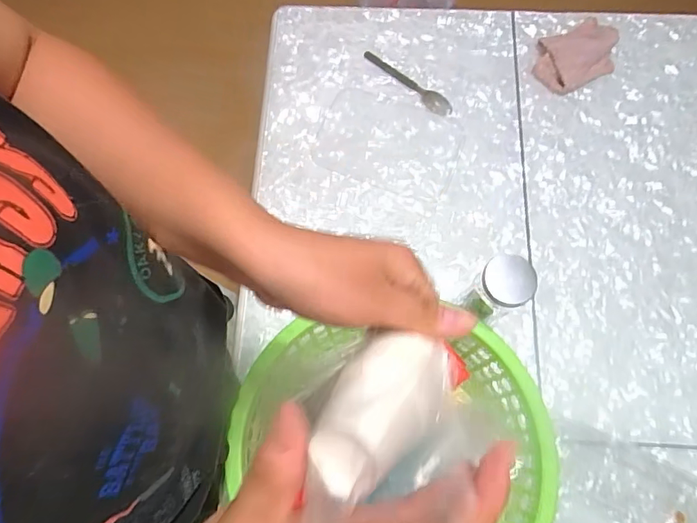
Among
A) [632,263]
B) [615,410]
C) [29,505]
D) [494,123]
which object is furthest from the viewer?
[494,123]

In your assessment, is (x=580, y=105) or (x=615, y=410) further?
(x=580, y=105)

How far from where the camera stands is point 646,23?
76.1 centimetres

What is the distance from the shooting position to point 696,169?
26.93 inches

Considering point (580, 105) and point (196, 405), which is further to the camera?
point (580, 105)

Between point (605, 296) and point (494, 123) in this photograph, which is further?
point (494, 123)

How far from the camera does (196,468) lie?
1.101ft

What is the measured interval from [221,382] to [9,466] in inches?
7.60

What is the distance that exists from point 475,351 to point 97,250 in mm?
413

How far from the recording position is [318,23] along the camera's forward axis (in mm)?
765

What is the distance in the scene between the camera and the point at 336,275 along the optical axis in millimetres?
255

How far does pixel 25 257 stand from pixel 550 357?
574 mm

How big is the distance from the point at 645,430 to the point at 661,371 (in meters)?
0.080

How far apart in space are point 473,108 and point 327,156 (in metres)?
0.238

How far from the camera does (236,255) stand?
25.9 centimetres

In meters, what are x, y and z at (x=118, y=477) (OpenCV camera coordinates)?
(-0.133, 0.125, 0.268)

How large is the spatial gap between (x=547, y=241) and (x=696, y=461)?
1.020ft

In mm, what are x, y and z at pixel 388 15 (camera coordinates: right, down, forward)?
(66, -402, 774)

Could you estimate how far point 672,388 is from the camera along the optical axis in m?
0.588

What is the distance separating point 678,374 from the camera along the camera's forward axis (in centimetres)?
59.5

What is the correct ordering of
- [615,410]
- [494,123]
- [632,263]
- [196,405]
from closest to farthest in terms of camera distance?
[196,405]
[615,410]
[632,263]
[494,123]

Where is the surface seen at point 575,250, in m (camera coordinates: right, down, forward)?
(0.312, -0.015, 0.649)

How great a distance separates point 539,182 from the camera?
0.680m
